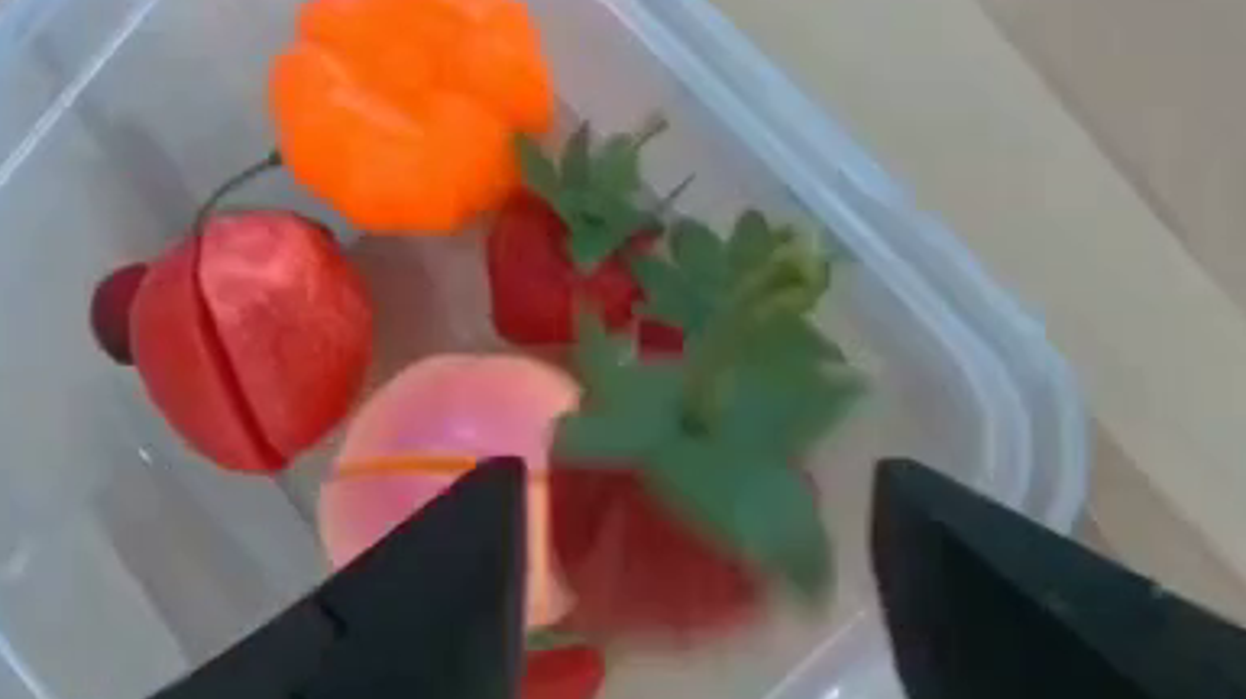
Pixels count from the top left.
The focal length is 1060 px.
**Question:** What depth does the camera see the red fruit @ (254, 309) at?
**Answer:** Close to 7.5 inches.

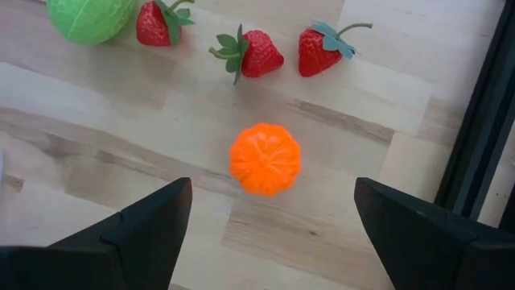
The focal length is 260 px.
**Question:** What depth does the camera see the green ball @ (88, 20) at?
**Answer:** Close to 6.7 inches.

